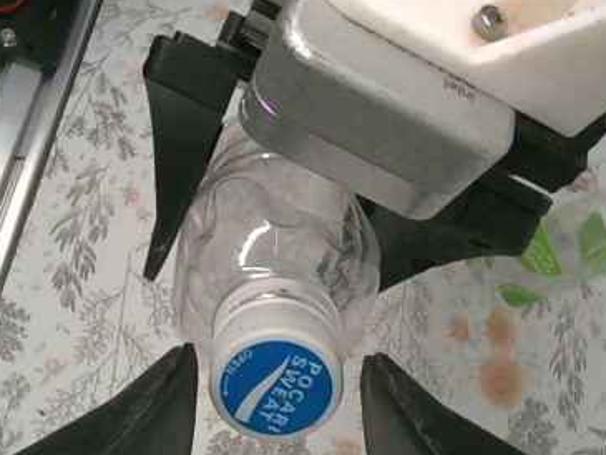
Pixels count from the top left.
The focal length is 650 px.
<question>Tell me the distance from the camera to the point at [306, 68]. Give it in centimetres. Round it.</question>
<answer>~10 cm.</answer>
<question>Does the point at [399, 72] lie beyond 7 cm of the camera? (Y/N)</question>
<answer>Y.</answer>
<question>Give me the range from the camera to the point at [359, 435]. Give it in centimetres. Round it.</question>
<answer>~47 cm.</answer>
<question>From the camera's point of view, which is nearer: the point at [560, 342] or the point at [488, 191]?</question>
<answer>The point at [488, 191].</answer>
